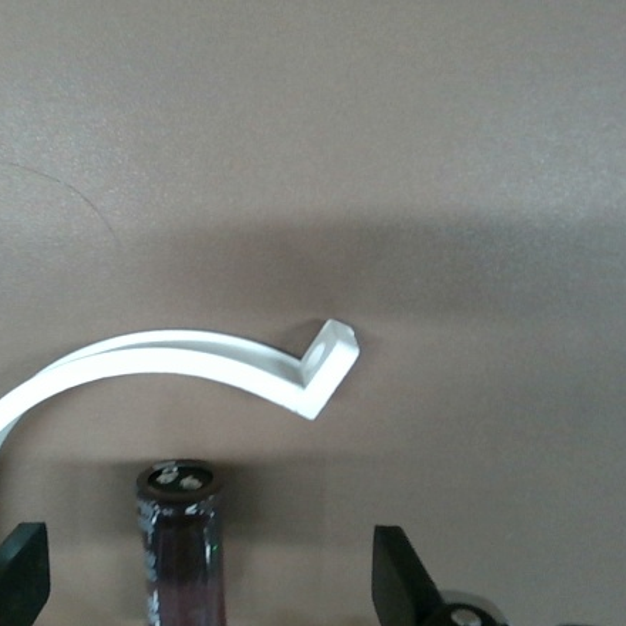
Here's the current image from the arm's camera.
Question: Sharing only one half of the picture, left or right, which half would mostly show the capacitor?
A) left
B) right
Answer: A

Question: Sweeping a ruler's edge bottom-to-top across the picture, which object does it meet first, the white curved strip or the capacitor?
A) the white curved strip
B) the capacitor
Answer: B

